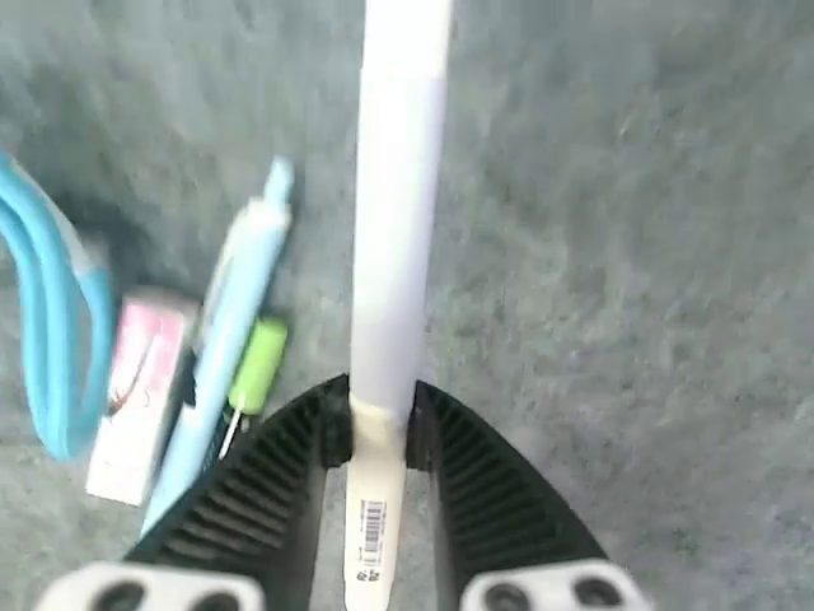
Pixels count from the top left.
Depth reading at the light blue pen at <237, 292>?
Roughly 15.4 cm.
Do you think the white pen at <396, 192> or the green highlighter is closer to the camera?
The white pen is closest.
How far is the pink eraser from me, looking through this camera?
It's 15.4 cm away.
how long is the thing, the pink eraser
6.1 cm end to end.
